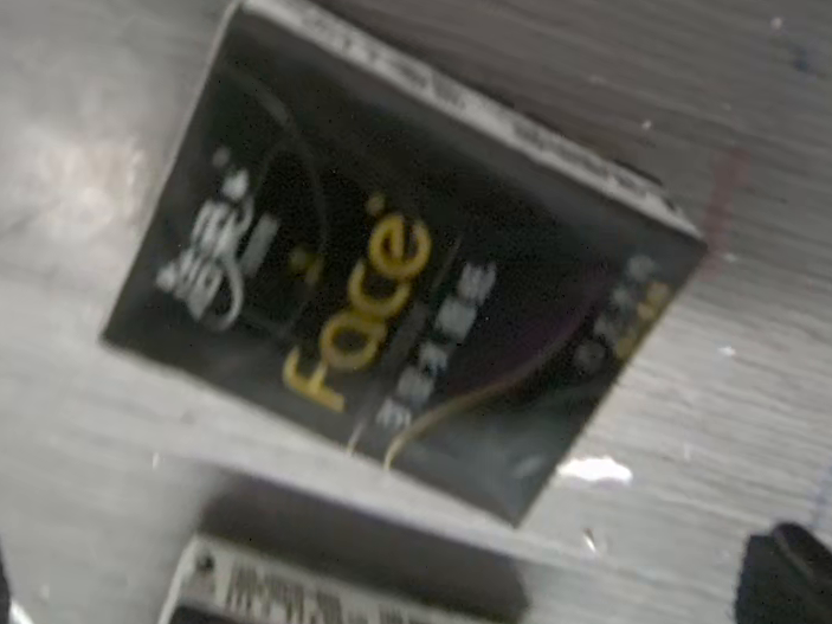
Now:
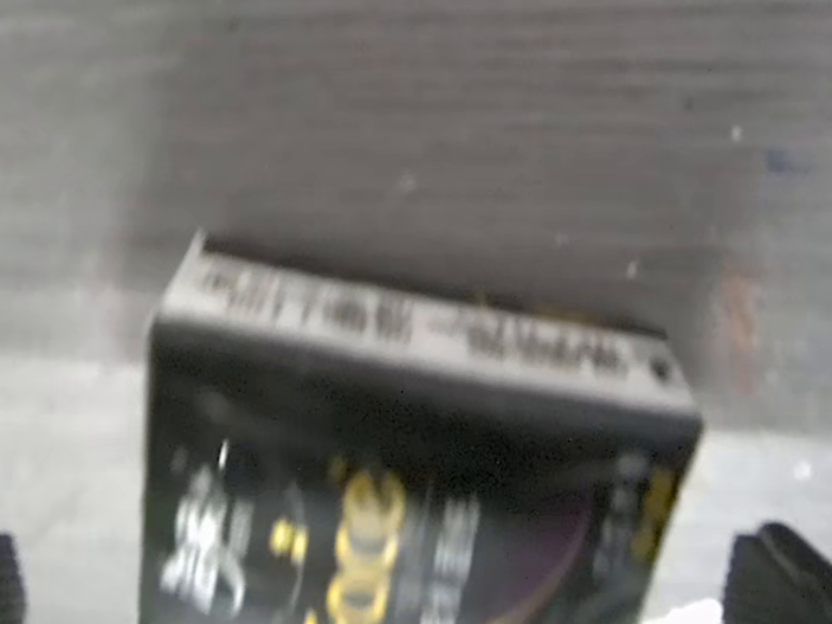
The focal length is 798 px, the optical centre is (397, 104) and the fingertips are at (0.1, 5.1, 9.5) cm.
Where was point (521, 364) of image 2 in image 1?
[559, 158]
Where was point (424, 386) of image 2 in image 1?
[479, 146]
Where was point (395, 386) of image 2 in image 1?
[453, 139]
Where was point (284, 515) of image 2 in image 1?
[308, 240]
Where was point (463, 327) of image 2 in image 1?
[507, 118]
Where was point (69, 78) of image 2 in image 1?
out of view
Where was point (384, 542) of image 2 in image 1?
[394, 290]
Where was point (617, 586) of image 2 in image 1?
[587, 382]
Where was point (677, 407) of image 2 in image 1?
[686, 229]
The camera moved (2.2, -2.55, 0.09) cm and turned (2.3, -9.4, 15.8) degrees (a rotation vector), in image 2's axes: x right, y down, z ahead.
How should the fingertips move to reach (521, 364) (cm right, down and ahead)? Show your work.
Same point in image 1: (559, 158)
Lens distortion: small
Without the rotation = (559, 158) rotated by (-2.3, 9.4, -15.8) degrees = (714, 126)
Parallax in y = 126 − 364 = -238 px
Pixels from centre = 126 − 104 = 22 px
Depth = (focal length × move down − pixels from centre × move ahead) ÷ parallax = (798 × (-2.55) − 22 × 0.09) ÷ (-238) = (-2034.9 − 1.98) ÷ (-238) = -2036.88 ÷ (-238) = 8.6 cm
Right of the camera ≈ 1.3 cm
Down from the camera ≈ 2.6 cm
From the fingertips = (right, down, depth) − fingertips = (1.3, 2.6, 8.6) − (0.1, 5.1, 9.5) = (1.2, -2.5, -0.9) cm
Between the fingers? no
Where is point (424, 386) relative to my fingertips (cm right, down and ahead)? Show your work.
Same point in image 1: (479, 146)
Lens distortion: small
Without the rotation = (479, 146) rotated by (-2.3, 9.4, -15.8) degrees = (627, 137)
Parallax in y = 137 − 386 = -249 px
Pixels from centre = 137 − 104 = 33 px
Depth = (focal length × move down − pixels from centre × move ahead) ÷ parallax = (798 × (-2.55) − 33 × 0.09) ÷ (-249) = (-2034.9 − 2.97) ÷ (-249) = -2037.87 ÷ (-249) = 8.2 cm
Right of the camera ≈ 0.3 cm
Down from the camera ≈ 2.7 cm
From the fingertips = (right, down, depth) − fingertips = (0.3, 2.7, 8.2) − (0.1, 5.1, 9.5) = (0.2, -2.4, -1.3) cm
Between the fingers? no
